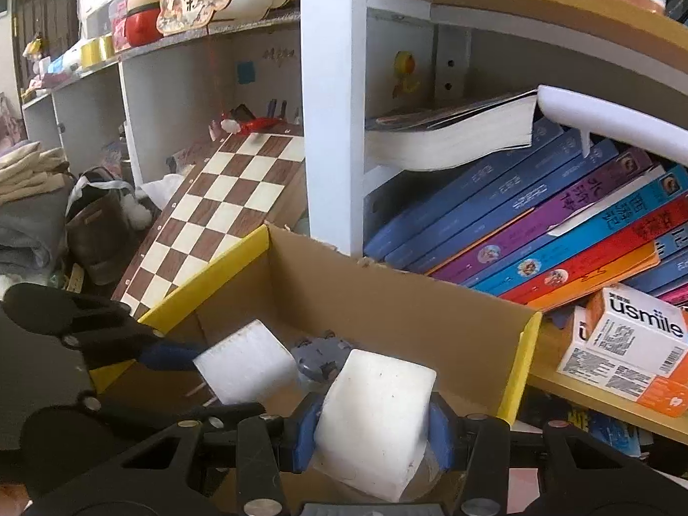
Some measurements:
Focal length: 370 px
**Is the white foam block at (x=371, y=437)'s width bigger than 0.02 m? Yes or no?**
Yes.

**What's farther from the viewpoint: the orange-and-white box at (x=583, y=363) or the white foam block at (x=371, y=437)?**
The orange-and-white box sits farther back.

